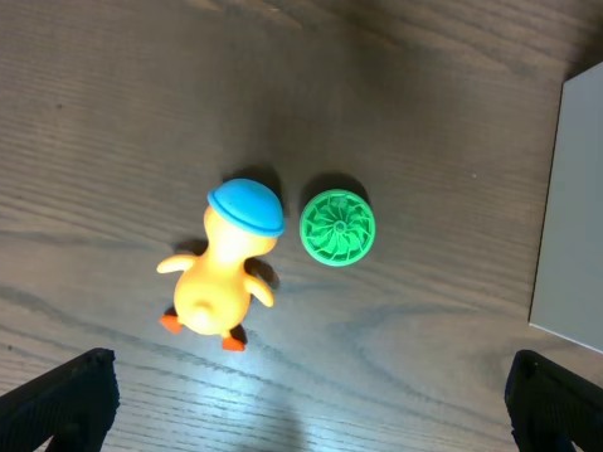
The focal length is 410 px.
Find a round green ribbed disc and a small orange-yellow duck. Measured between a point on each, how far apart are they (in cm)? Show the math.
Round green ribbed disc: pixel (338, 224), depth ≈ 27.4 cm
Small orange-yellow duck: pixel (243, 219), depth ≈ 25.1 cm
Gap in the image plane ≈ 6.0 cm
Depth gap = 27.4 − 25.1 = 2.3 cm
Total distance = √(gap in the image plane² + depth gap²) = √(6.0² + 2.3²) = 6.4 cm
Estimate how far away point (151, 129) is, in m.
0.297
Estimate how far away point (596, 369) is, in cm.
30.9
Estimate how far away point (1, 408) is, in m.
0.065
